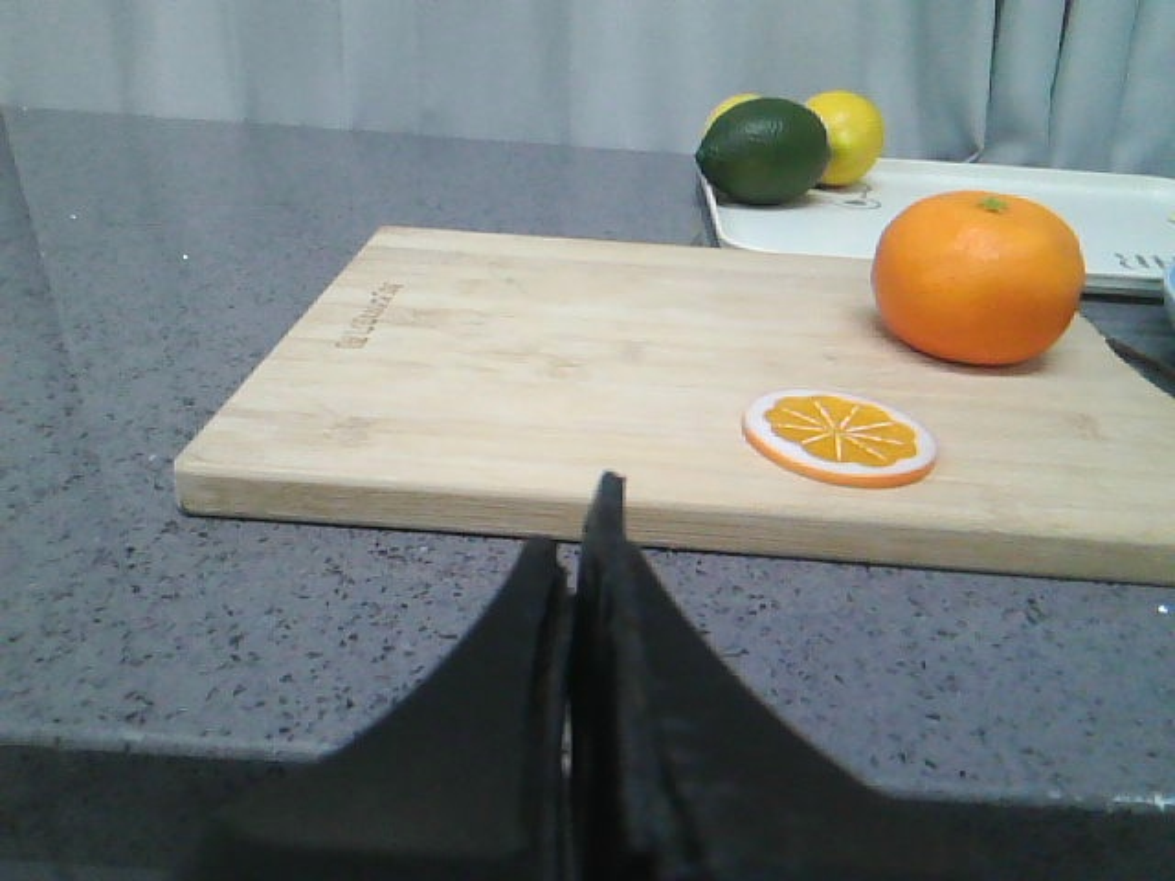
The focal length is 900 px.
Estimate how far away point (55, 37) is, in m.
0.74
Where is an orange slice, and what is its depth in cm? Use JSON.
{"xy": [841, 439], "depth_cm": 27.7}
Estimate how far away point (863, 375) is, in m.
0.33
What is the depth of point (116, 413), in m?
0.31
